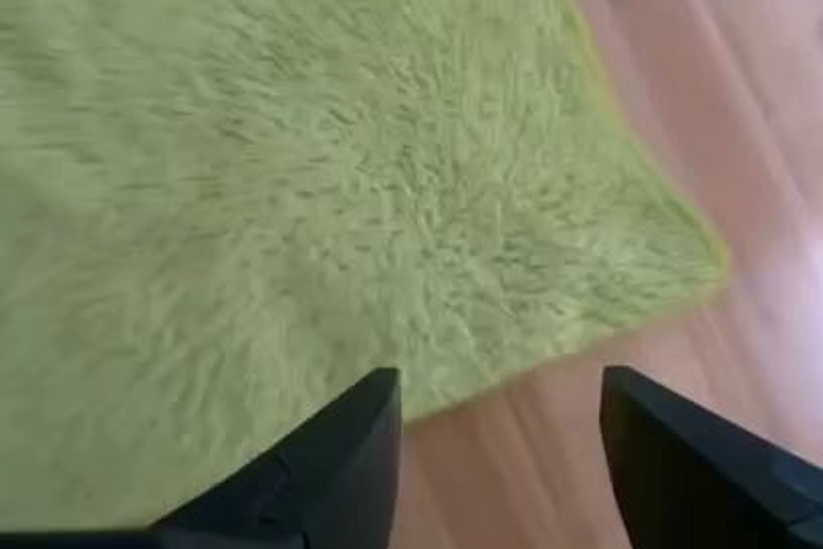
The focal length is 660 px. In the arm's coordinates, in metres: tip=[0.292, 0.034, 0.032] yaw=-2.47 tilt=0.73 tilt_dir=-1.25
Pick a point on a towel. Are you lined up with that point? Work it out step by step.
Towel: at (678, 251)
Spot straight below the gripper: (423, 424)
Offset right in the picture ≈ 0.079 m
Offset up in the picture ≈ 0.054 m
Picture right, in the arm's axes = (cos(yaw), sin(yaw)) = (cos(-2.47), sin(-2.47)) = (-0.783, -0.622)
Picture up, in the arm's axes = (-sin(yaw), cos(yaw)) = (0.622, -0.783)
Move = offset right · picture right + offset up · picture up = 0.079 · (-0.783, -0.622) + 0.054 · (0.622, -0.783) = (-0.028, -0.091) m
Goal = tip + move = (0.292, 0.034) + (-0.028, -0.091) = (0.264, -0.057) m
Length of the move = √((-0.028)² + (-0.091)²) = 0.095 m
Lined up (within 0.02 m)? 0.095 ≥ 0.02, so no
